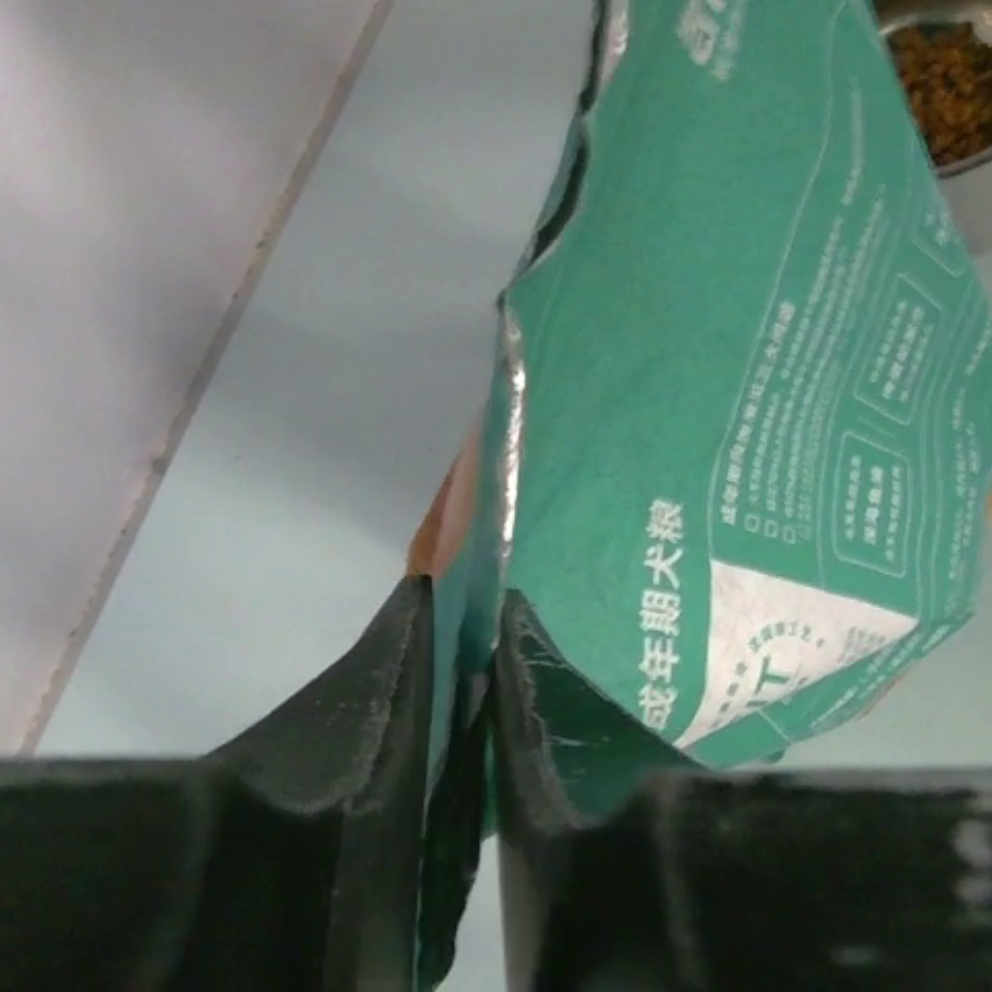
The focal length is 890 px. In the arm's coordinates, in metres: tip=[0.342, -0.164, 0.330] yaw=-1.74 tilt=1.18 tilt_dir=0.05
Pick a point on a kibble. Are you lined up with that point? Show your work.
Kibble: at (966, 77)
Going straight down, the gripper lands at: (775, 673)
Gap right in the image ≈ 0.114 m
Gap up in the image ≈ 0.270 m
Image right, in the arm's axes = (cos(yaw), sin(yaw)) = (cos(-1.74), sin(-1.74)) = (-0.168, -0.986)
Image up, in the arm's axes = (-sin(yaw), cos(yaw)) = (0.986, -0.168)
Move = gap right × image right + gap up × image up = 0.114 × (-0.168, -0.986) + 0.270 × (0.986, -0.168) = (0.247, -0.158) m
Goal = tip + move = (0.342, -0.164) + (0.247, -0.158) = (0.589, -0.322) m
Length of the move = √(0.247² + (-0.158)²) = 0.293 m
Lined up (within 0.02 m)? 0.293 ≥ 0.02, so no
